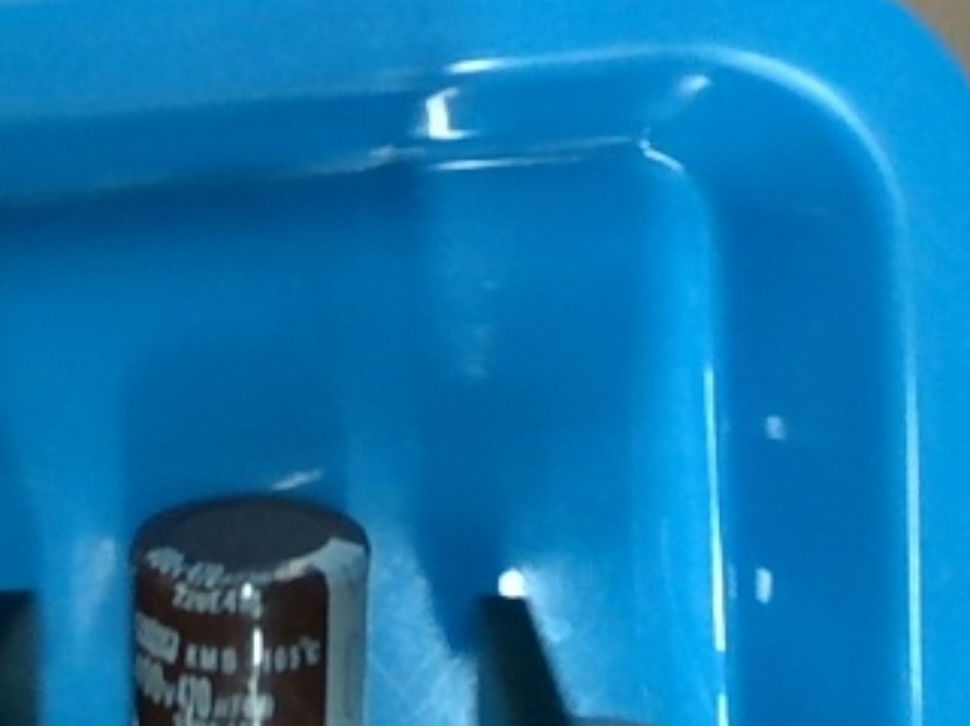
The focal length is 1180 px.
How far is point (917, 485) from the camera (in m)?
0.130
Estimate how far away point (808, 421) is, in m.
0.144
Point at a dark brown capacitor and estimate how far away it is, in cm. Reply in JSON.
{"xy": [243, 721], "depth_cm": 13.3}
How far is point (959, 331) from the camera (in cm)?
12.6
